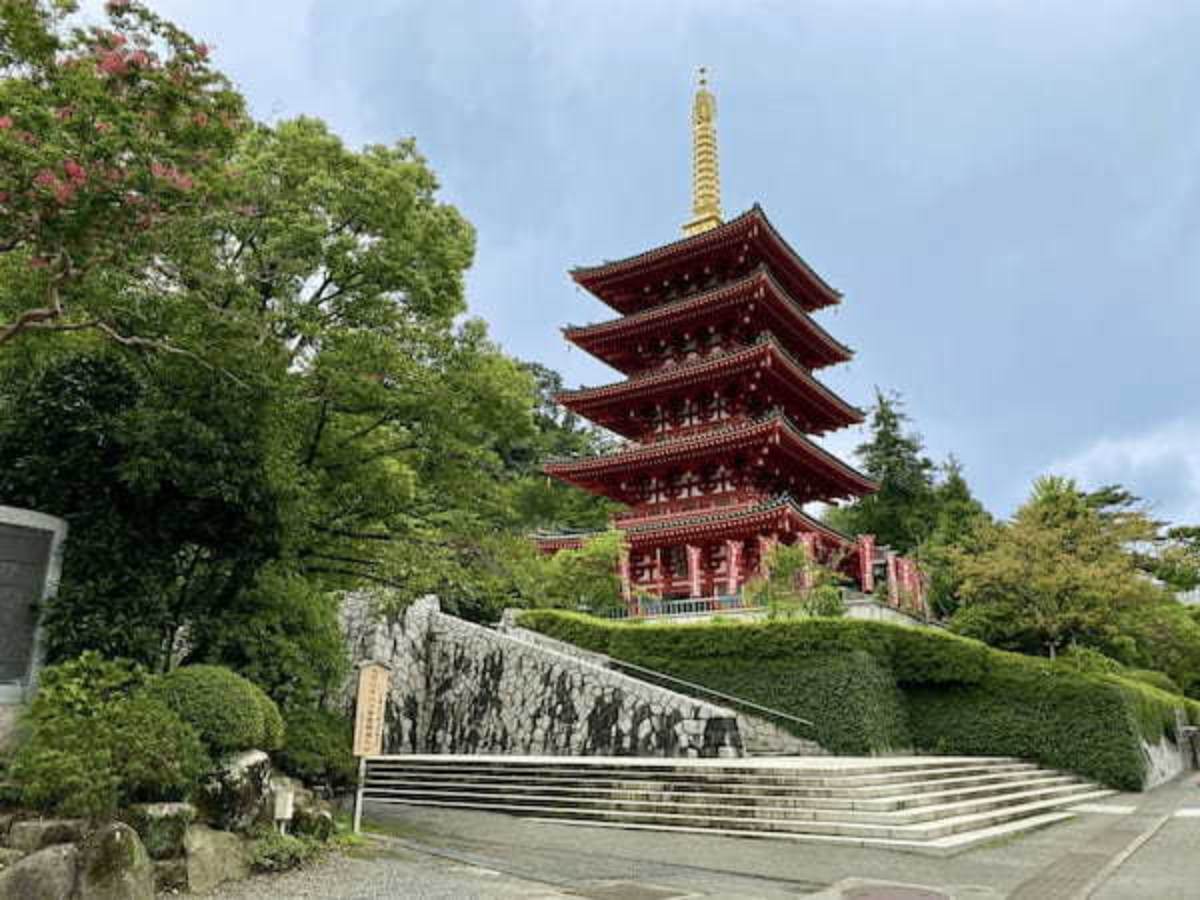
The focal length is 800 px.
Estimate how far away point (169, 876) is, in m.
6.09
